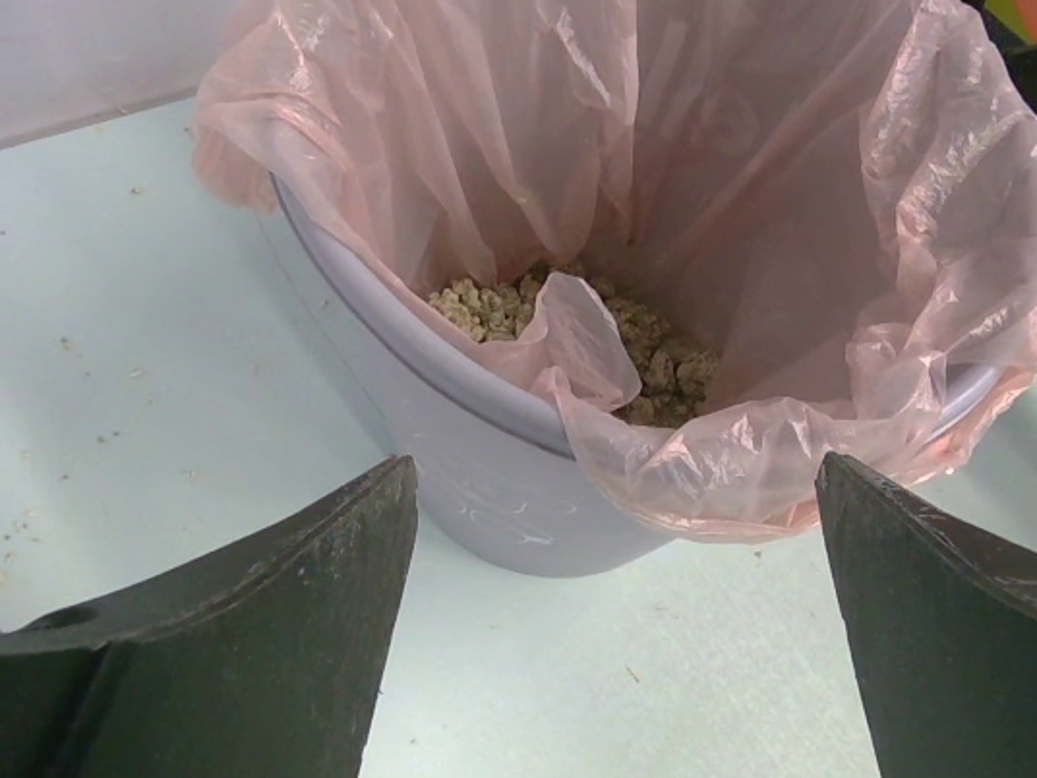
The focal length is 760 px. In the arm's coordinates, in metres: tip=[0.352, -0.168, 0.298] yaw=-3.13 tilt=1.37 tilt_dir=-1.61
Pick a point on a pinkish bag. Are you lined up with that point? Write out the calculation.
Pinkish bag: at (745, 111)
Spot straight below the gripper: (504, 658)
Error right in the picture ≈ 0.079 m
Error up in the picture ≈ 0.212 m
Picture right, in the arm's axes = (cos(yaw), sin(yaw)) = (cos(-3.13), sin(-3.13)) = (-1.000, -0.012)
Picture up, in the arm's axes = (-sin(yaw), cos(yaw)) = (0.012, -1.000)
Move = error right × picture right + error up × picture up = 0.079 × (-1.000, -0.012) + 0.212 × (0.012, -1.000) = (-0.076, -0.213) m
Goal = tip + move = (0.352, -0.168) + (-0.076, -0.213) = (0.276, -0.381) m
Length of the move = √((-0.076)² + (-0.213)²) = 0.226 m
Lined up (within 0.02 m)? 0.226 ≥ 0.02, so no
